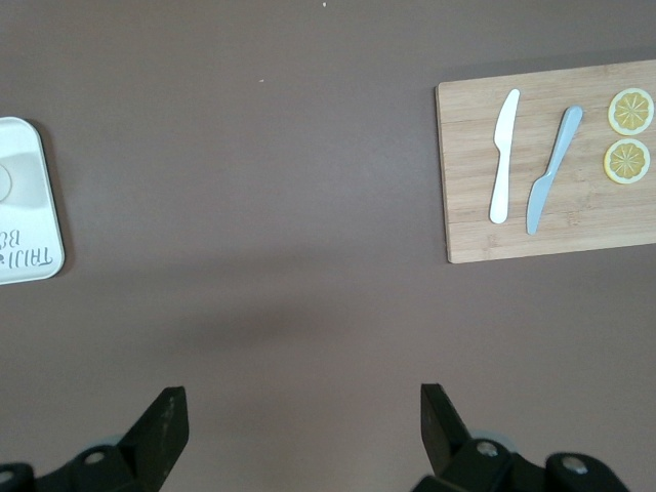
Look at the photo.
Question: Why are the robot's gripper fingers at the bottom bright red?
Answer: The gripper fingers are black, not bright red.

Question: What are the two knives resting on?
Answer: a wooden board

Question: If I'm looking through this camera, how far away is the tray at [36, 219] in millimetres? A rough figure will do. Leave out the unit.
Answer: 546

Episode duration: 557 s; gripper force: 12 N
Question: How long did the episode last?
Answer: 557 s

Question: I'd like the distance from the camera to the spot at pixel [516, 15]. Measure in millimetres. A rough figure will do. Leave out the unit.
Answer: 513

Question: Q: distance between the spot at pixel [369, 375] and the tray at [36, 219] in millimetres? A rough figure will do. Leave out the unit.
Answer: 516

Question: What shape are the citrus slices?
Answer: round

